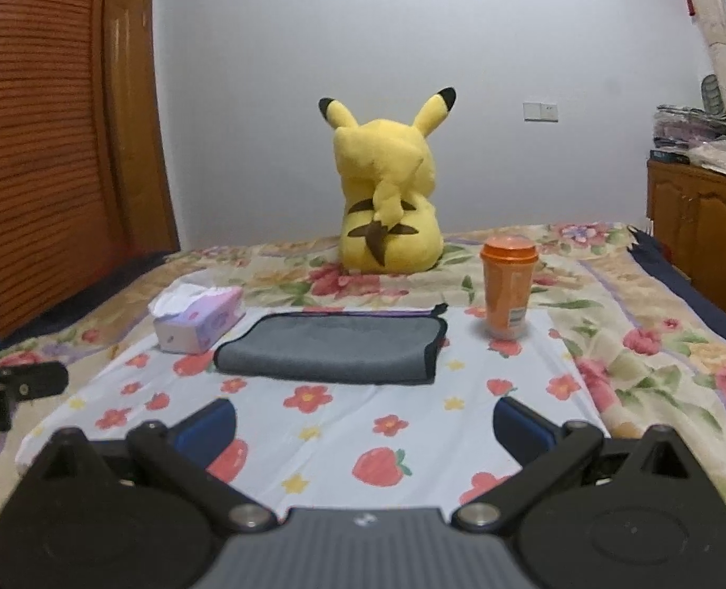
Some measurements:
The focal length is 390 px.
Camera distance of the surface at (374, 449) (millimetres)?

Approximately 358 millimetres.

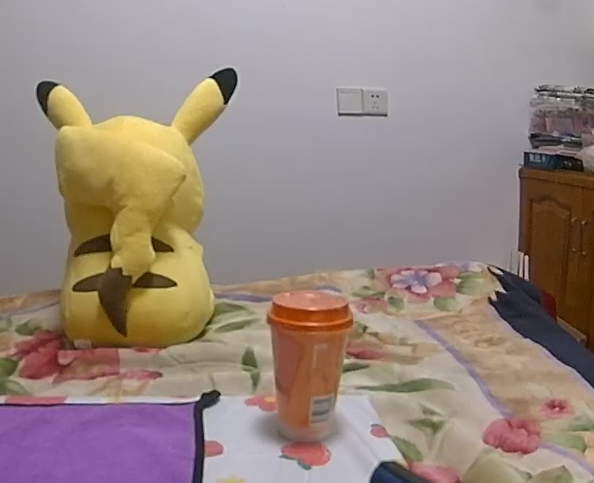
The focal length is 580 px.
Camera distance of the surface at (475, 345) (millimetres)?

Approximately 890 millimetres.

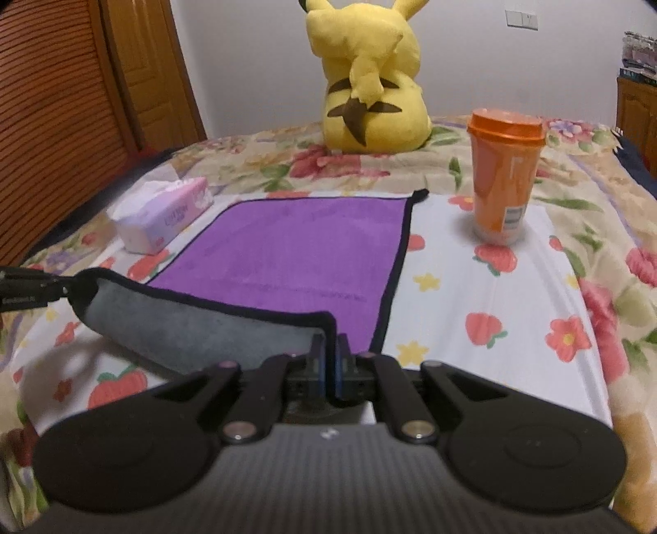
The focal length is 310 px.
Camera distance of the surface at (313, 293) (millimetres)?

Approximately 281 millimetres.

